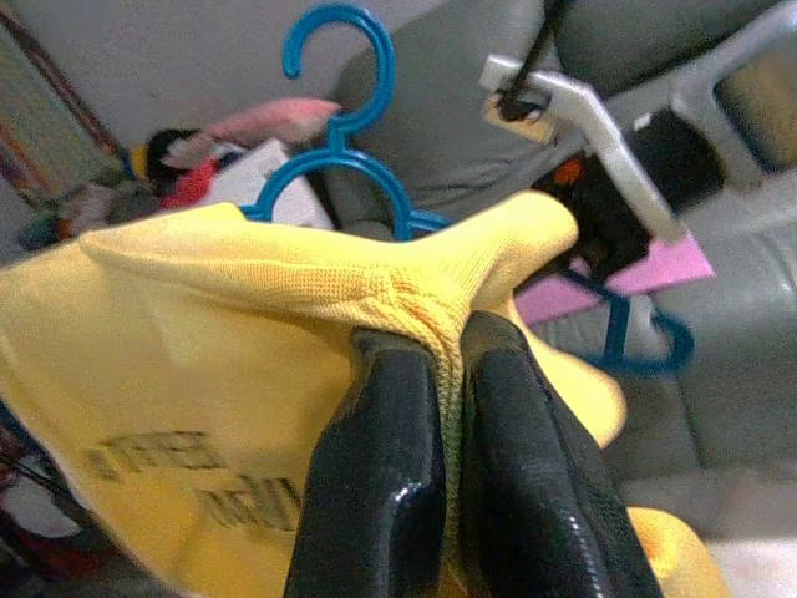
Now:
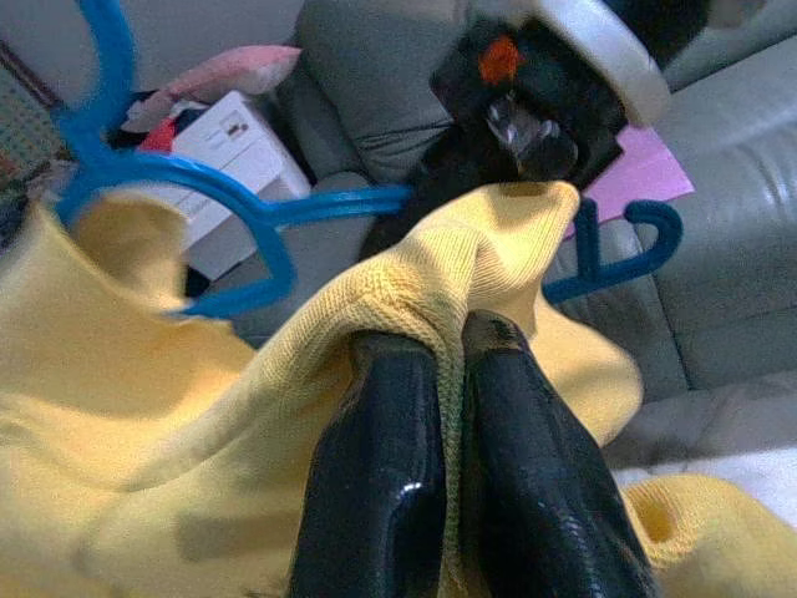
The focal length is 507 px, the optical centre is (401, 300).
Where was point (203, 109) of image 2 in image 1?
[243, 152]
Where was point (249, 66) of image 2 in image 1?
[292, 117]
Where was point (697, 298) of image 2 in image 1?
[712, 378]
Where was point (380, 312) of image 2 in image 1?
moved
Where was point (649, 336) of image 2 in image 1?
[662, 412]
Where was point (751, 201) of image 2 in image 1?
[768, 289]
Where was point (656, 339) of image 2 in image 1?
[669, 415]
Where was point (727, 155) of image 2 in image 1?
[746, 242]
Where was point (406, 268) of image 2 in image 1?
moved
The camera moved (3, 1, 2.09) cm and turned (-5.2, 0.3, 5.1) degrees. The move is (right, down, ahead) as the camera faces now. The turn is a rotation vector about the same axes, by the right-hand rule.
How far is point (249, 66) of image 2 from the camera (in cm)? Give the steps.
In image 1: (292, 117)
Lens distortion: small
With the camera's turn undone = (292, 117) rotated by (5.2, -0.3, -5.1) degrees = (267, 74)
Shift in x = 267 - 249 = 18 px
Pixels from centre = 267 - 401 = -134 px
Depth = (focal length * move right - pixels from centre * move ahead) / shift = (507 * 3 - (-134) * 2.09) / 18 = (1521 - (-280.06)) / 18 = 1801.06 / 18 = 100.1 cm
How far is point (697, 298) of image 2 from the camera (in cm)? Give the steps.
In image 1: (712, 378)
Lens distortion: small
With the camera's turn undone = (712, 378) rotated by (5.2, -0.3, -5.1) degrees = (710, 304)
Shift in x = 710 - 697 = 13 px
Pixels from centre = 710 - 401 = 309 px
Depth = (focal length * move right - pixels from centre * move ahead) / shift = (507 * 3 - 309 * 2.09) / 13 = (1521 - 645.81) / 13 = 875.19 / 13 = 67.3 cm
